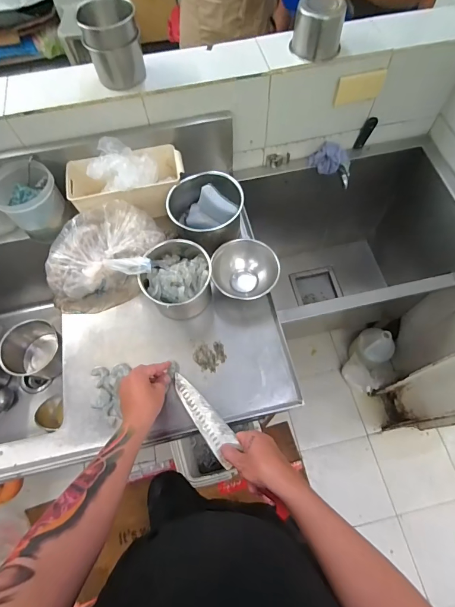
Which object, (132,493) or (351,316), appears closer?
(132,493)

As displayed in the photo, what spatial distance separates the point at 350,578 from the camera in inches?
16.08

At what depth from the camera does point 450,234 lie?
102.1 cm

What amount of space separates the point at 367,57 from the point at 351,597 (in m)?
0.990

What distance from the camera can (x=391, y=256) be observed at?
1290 mm

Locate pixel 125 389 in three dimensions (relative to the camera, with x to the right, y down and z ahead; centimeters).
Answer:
(-19.4, 16.3, 63.4)

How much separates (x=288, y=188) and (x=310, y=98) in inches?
10.73

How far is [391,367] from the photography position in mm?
1462

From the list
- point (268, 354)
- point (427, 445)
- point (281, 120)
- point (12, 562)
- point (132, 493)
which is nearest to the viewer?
point (12, 562)

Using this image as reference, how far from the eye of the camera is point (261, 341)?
0.754 meters

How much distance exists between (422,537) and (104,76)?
1811mm

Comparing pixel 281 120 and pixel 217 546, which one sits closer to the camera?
pixel 217 546

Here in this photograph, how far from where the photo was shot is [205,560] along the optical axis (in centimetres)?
36.9

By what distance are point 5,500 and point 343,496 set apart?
1.242 metres

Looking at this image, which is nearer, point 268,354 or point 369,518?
point 268,354

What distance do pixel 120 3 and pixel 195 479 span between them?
1.211m

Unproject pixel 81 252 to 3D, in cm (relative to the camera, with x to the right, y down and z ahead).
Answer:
(-32.7, -11.4, 75.1)

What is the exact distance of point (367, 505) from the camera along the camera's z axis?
4.360ft

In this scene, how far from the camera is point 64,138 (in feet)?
2.628

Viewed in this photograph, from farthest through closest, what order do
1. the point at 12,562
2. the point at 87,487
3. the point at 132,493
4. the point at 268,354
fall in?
1. the point at 132,493
2. the point at 268,354
3. the point at 87,487
4. the point at 12,562

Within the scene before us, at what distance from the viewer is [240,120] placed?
33.61 inches

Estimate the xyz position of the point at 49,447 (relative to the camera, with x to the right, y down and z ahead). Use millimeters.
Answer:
(-361, 292, 678)

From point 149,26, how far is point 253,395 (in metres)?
2.531
